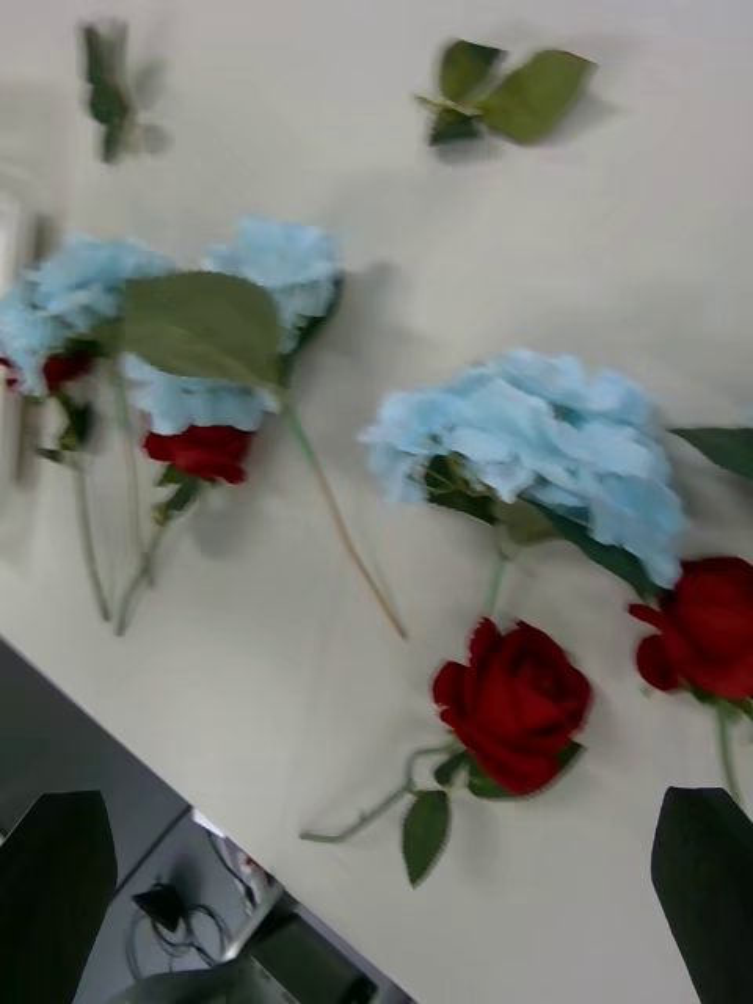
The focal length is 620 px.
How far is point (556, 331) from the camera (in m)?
0.355
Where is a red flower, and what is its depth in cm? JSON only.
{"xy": [510, 697], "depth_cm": 32.1}
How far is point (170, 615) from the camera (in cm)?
58.1
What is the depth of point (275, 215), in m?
0.459
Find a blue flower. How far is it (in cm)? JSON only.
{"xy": [535, 446], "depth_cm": 27.8}
